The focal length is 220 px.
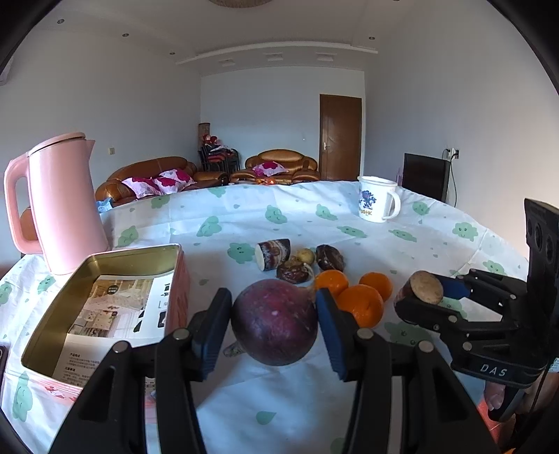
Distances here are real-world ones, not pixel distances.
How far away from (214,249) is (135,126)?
3.262m

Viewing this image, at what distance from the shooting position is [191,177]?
129.17 inches

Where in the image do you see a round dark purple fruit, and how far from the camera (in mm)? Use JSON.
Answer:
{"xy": [276, 321], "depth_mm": 96}

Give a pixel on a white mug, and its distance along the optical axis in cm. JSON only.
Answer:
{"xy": [377, 204], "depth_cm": 43.9}

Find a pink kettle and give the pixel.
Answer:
[59,203]

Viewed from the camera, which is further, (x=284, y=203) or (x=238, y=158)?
(x=238, y=158)

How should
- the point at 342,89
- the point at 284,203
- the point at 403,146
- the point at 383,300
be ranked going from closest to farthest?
1. the point at 383,300
2. the point at 284,203
3. the point at 403,146
4. the point at 342,89

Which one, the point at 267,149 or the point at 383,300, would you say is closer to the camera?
the point at 383,300

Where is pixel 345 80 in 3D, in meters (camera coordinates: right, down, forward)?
(1.491, -3.280, 3.325)

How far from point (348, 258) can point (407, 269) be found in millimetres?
96

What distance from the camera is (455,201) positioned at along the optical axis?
1.133m

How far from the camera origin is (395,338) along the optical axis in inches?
6.49

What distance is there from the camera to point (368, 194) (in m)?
0.442

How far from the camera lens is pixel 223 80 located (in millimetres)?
3646

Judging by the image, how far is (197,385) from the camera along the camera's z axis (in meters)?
0.128

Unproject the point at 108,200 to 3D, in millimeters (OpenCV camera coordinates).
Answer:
(-1070, -247, 1070)

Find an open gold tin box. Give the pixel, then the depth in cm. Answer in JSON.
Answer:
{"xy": [105, 255], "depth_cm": 22.2}

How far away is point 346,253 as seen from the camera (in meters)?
0.321

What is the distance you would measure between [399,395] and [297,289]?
0.123 m

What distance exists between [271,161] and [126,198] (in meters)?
2.600

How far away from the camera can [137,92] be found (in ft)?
7.053
